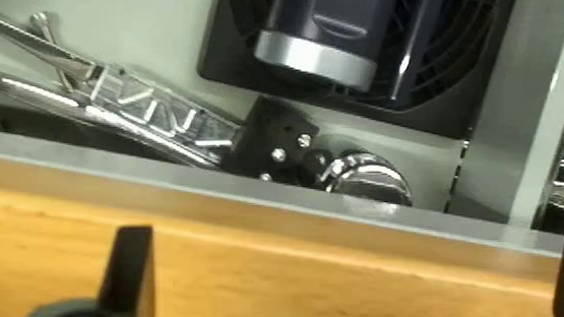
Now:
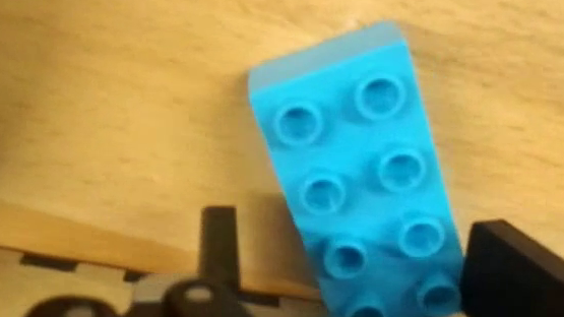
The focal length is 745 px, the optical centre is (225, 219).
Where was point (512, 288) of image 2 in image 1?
on the gripper
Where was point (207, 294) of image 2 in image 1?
on the gripper
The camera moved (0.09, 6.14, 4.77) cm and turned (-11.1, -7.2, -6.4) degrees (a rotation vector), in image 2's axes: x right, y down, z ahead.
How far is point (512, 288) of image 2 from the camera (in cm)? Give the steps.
Match in image 1: it moves with the camera, so can't triangulate
Depth by eye ≈ 14.2 cm
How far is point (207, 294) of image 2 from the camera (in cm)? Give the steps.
Match in image 1: it moves with the camera, so can't triangulate
Depth by eye ≈ 12.3 cm
